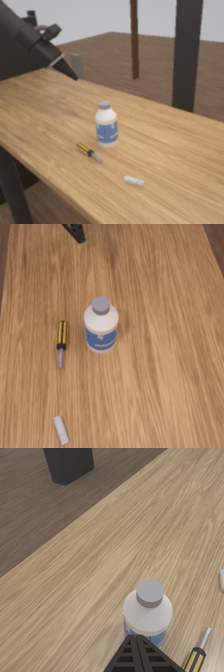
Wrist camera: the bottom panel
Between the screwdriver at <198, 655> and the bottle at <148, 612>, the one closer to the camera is the bottle.
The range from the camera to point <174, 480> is sixty-five centimetres.
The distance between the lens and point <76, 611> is thirty-four centimetres.
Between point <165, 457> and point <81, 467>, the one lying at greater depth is point <81, 467>.
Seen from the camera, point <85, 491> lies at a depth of two hundred nineteen centimetres.
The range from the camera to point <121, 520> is fifty-one centimetres.
